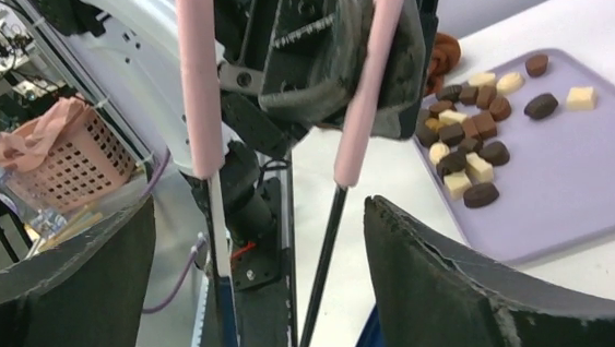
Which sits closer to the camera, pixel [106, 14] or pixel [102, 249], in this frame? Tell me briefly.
Pixel [102, 249] is closer.

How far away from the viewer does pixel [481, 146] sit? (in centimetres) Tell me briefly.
Close to 56.9 centimetres.

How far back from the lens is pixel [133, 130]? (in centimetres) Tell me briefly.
I'd say 91.0 centimetres.

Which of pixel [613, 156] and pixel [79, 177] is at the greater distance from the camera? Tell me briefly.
Pixel [79, 177].

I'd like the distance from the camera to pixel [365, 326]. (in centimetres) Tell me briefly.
46.3 centimetres from the camera.

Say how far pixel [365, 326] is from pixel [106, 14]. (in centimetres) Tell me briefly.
roughly 38.5 centimetres

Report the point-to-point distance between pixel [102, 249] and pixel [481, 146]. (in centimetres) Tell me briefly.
I get 53.4 centimetres.

